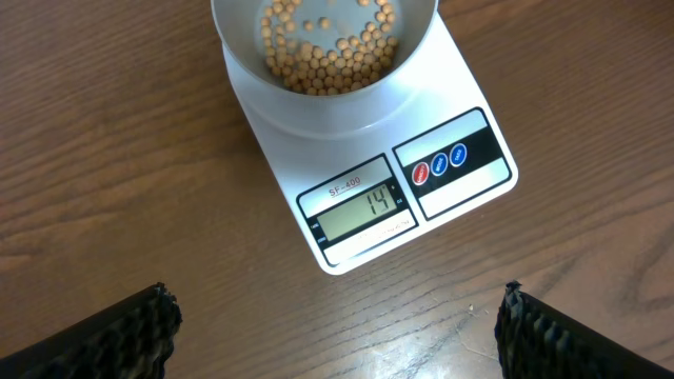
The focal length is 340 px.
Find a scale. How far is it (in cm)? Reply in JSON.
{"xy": [284, 158], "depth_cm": 23.3}
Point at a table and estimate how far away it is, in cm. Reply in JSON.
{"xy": [105, 158], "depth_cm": 25.9}
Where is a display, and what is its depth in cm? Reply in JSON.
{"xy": [358, 205], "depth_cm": 23.2}
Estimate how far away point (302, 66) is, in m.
0.21
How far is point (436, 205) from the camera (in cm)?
23.3
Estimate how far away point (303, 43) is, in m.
0.21
